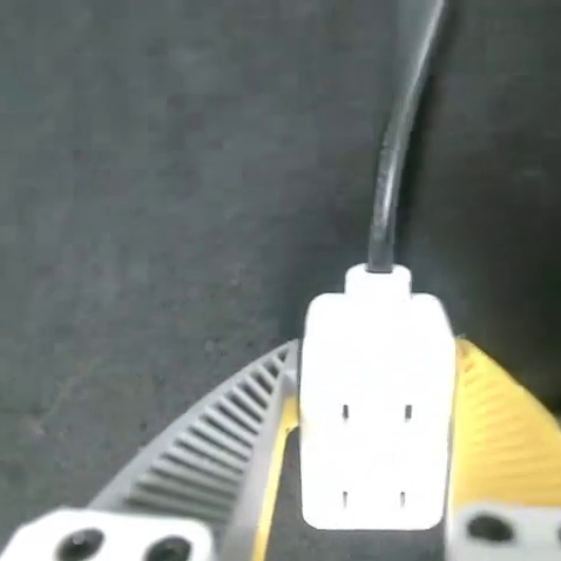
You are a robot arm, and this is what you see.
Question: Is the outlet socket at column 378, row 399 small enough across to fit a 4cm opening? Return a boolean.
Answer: True

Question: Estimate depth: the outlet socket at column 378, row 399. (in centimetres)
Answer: 9.3cm.

